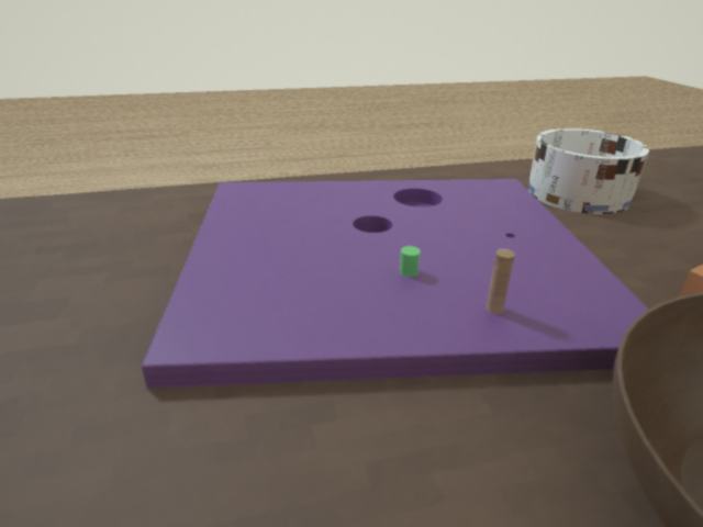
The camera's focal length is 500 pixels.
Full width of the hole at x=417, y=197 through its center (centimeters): 3.4
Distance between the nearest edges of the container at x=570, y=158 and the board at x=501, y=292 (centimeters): 1.2
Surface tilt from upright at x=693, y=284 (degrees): 0
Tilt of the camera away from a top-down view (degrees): 60
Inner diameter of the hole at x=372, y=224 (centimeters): 2.4
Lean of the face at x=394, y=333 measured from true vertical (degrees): 90
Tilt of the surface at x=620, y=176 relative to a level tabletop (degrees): 89
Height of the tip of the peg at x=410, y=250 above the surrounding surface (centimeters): 1.2
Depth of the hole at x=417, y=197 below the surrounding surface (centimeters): 1.0
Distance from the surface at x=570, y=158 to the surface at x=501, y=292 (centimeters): 16.9
